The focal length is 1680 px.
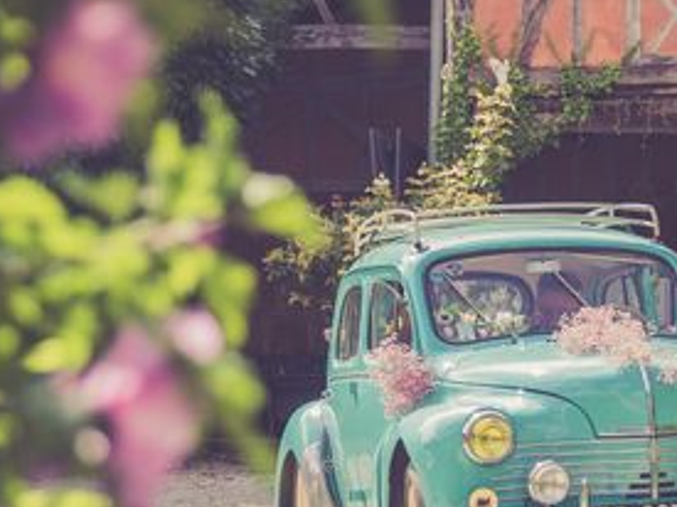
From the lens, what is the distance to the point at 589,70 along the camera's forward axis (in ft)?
51.8

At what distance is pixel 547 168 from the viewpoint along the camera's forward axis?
1944 centimetres

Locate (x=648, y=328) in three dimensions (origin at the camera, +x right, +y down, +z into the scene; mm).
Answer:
(1390, 336, 7471)

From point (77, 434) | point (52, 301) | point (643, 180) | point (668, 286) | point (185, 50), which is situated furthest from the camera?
point (643, 180)

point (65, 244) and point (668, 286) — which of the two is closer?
point (65, 244)

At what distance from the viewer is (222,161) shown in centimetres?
145

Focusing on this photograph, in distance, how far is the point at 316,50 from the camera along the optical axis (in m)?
18.9

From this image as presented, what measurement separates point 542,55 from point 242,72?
2.87 meters

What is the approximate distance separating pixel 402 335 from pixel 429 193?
7667 millimetres

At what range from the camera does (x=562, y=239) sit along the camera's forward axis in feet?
24.7

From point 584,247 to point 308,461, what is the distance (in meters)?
1.73

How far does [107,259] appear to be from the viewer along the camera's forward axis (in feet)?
4.55

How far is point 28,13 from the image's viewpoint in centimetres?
126

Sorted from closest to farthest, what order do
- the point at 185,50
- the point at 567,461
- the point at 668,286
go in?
1. the point at 567,461
2. the point at 668,286
3. the point at 185,50

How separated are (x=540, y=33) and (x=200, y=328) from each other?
49.1 ft

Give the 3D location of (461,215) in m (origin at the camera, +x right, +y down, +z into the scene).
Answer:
(0.64, -0.20, 8.70)

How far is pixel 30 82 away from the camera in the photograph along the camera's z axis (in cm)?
116

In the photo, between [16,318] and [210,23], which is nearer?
[210,23]

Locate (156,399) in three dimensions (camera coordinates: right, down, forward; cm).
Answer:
(-13, 10, 121)

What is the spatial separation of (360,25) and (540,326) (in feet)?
36.8

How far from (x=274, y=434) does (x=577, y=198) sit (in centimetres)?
624

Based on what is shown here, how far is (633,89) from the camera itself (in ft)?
52.3

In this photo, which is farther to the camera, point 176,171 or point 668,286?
point 668,286
